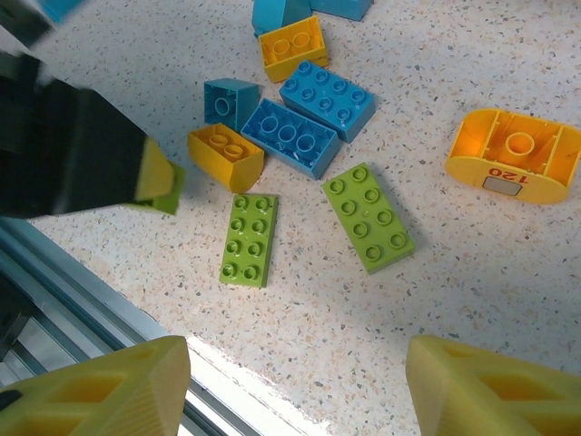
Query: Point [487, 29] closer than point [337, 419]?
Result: no
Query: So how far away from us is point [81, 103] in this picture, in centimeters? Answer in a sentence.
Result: Point [81, 103] sits about 15.7 cm away.
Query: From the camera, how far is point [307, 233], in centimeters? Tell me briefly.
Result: Roughly 24.6 cm from the viewpoint.
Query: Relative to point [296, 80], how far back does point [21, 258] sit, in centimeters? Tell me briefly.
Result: Close to 6.6 cm.
